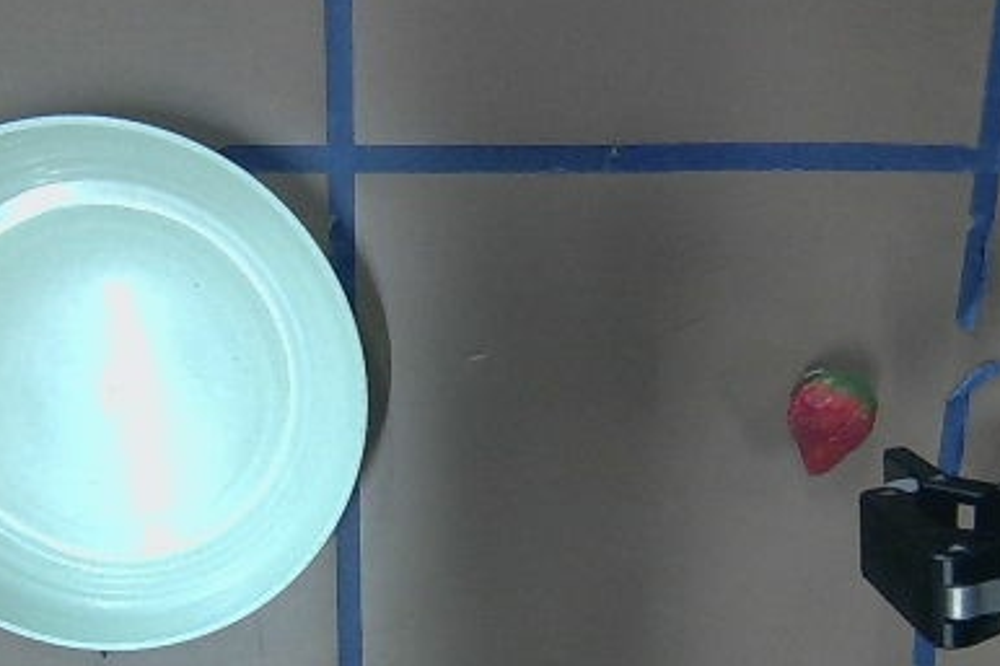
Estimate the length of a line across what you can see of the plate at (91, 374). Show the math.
Real size ≈ 19.6 cm
Opposite edges: (93, 117), (93, 646)
Apparent size = 646 − 117 = 529 px
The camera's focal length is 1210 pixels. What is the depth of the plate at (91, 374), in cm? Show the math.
Depth = focal length × real size ÷ apparent size = 1210 × 19.6 ÷ 529 = 44.8 cm
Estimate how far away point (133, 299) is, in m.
0.45
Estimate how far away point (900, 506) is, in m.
0.35
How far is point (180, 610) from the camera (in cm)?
47.3
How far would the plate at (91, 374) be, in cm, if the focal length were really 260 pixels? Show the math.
Depth = focal length × real size ÷ apparent size = 260 × 19.6 ÷ 529 = 9.6 cm
